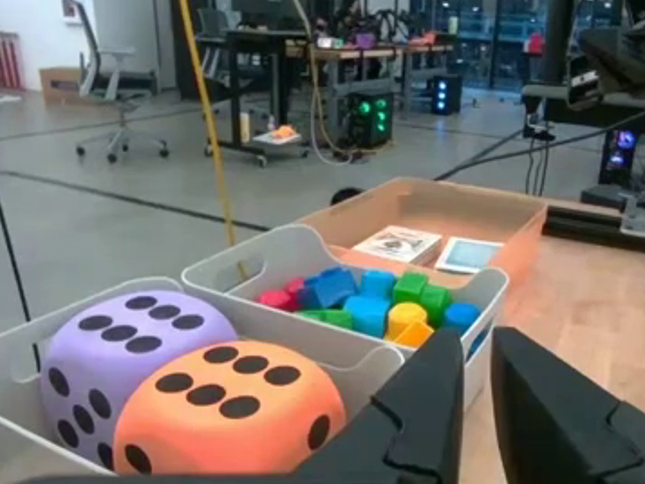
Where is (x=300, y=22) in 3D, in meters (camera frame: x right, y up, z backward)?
(-0.152, 1.691, -4.593)

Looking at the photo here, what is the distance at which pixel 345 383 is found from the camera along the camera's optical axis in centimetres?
32.6

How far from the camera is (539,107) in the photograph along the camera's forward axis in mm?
1111

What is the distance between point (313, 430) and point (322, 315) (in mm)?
136

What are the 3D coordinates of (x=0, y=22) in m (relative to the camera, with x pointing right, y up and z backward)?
(-3.048, 2.114, -6.166)

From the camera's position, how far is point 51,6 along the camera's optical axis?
581.6cm

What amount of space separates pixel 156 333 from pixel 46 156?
15.409 feet

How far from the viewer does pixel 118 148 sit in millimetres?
4655

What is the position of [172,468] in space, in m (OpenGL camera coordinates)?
(-0.060, -0.093, -0.250)

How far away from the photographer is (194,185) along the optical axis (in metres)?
3.91

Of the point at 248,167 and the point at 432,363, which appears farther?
the point at 248,167

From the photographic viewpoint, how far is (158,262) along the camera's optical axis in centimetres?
277.1

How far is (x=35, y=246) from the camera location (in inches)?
116.82

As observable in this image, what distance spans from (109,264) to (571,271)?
2.46 metres

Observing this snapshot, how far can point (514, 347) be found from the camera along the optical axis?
91 mm

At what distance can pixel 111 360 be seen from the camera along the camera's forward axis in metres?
0.30

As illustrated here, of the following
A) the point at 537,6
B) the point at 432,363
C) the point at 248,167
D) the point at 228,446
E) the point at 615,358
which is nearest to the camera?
the point at 432,363

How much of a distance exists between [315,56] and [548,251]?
13.812ft

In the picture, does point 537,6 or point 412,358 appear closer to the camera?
point 412,358

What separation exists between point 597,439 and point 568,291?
536 mm

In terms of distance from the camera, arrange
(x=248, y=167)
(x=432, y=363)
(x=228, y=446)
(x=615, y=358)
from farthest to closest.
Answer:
(x=248, y=167) > (x=615, y=358) > (x=228, y=446) > (x=432, y=363)

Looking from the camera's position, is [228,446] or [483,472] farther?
[483,472]

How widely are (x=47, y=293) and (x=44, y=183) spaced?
1694mm
